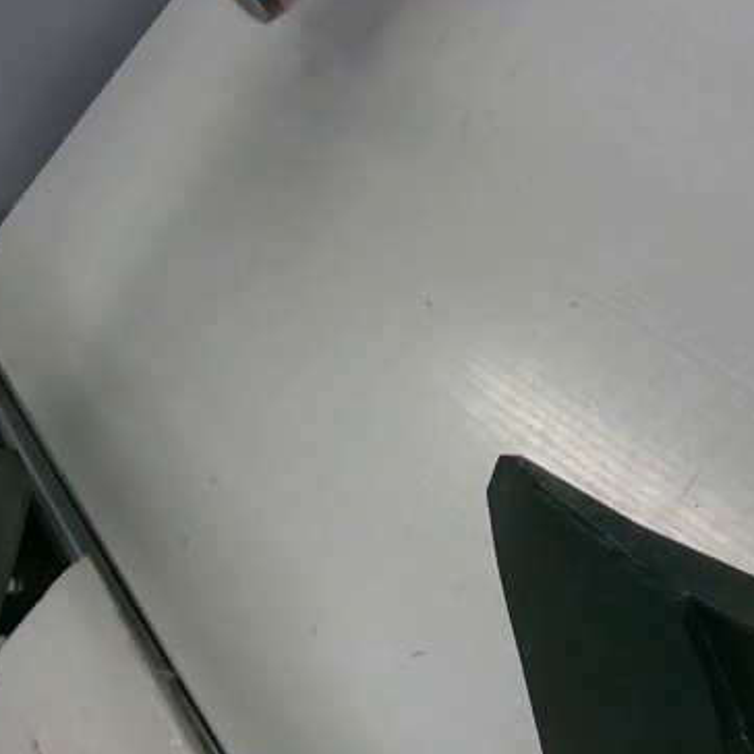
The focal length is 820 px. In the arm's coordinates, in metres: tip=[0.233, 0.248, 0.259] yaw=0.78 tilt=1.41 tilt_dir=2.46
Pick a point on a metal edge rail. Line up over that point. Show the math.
Metal edge rail: pixel (63, 508)
Going straight down, the gripper lands at: (613, 661)
Error right in the image: about -0.332 m
Error up in the image: about 0.124 m
Image right, in the arm's axes = (cos(yaw), sin(yaw)) = (cos(0.78), sin(0.78)) = (0.711, 0.703)
Image up, in the arm's axes = (-sin(yaw), cos(yaw)) = (-0.703, 0.711)
Move = error right * image right + error up * image up = -0.332 * (0.711, 0.703) + 0.124 * (-0.703, 0.711) = (-0.323, -0.145) m
New position = tip + move = (0.233, 0.248) + (-0.323, -0.145) = (-0.090, 0.103) m
Length of the move = sqrt((-0.323)^2 + (-0.145)^2) = 0.354 m
Already lined up (within 0.02 m)? 0.354 >= 0.02, so no
